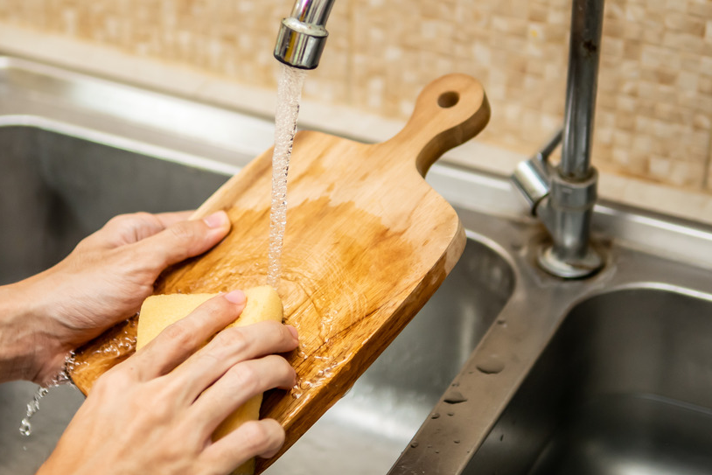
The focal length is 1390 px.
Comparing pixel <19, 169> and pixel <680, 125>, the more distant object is pixel <19, 169>.
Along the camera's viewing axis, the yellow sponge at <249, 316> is 80.4 cm out.
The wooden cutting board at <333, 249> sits 84.9 cm from the camera.
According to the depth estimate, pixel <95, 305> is 85.6 cm from the camera.
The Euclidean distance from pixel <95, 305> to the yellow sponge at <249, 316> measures 10.9 cm.
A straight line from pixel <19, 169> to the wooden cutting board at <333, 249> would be 36.4 cm long.
